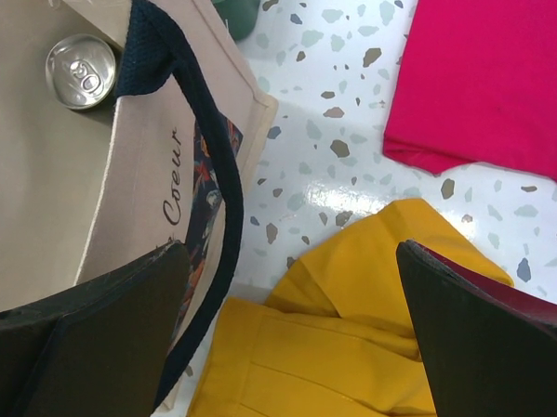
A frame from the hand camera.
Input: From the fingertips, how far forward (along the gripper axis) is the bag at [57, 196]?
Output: Close to 12.9 centimeters.
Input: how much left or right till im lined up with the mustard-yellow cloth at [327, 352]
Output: 3.0 centimeters to the right, roughly.
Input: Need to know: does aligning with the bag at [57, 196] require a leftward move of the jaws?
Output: Yes
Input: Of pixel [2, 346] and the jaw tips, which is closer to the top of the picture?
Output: The jaw tips are closer to the top edge than pixel [2, 346].
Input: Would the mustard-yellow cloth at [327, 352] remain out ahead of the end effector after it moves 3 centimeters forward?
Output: No
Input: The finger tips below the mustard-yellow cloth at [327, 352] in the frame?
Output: No.
